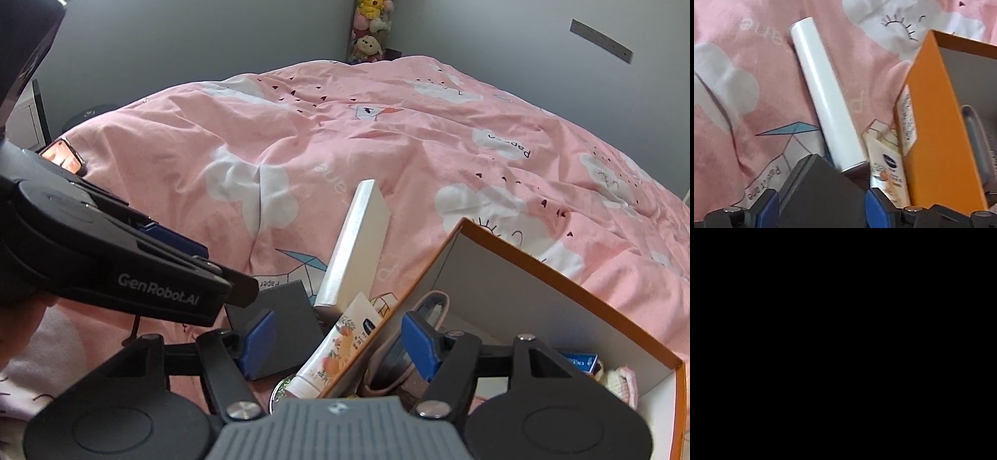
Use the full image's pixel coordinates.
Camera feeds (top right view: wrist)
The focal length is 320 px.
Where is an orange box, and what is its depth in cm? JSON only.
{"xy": [940, 134], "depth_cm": 24.1}
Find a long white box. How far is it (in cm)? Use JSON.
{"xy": [827, 95], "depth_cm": 29.0}
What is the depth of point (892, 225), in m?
0.107
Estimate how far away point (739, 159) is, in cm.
25.7
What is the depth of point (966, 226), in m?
0.094
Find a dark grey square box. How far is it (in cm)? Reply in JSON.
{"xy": [818, 215], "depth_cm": 23.8}
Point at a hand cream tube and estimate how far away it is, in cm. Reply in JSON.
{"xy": [888, 172], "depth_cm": 28.2}
